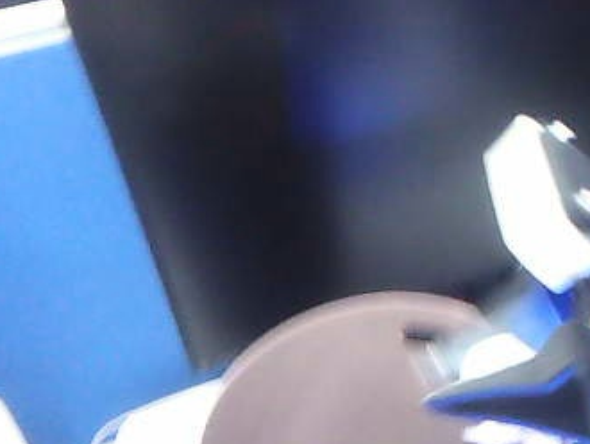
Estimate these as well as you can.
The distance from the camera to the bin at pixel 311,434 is 56 centimetres.
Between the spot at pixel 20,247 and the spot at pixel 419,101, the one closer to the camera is the spot at pixel 419,101.
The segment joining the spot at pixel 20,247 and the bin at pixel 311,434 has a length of 33 centimetres.
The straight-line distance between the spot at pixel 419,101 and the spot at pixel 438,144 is 4 centimetres.
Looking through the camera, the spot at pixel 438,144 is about 61 centimetres away.
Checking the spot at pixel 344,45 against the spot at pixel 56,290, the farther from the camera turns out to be the spot at pixel 56,290.
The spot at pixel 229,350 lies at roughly 67 centimetres from the camera.
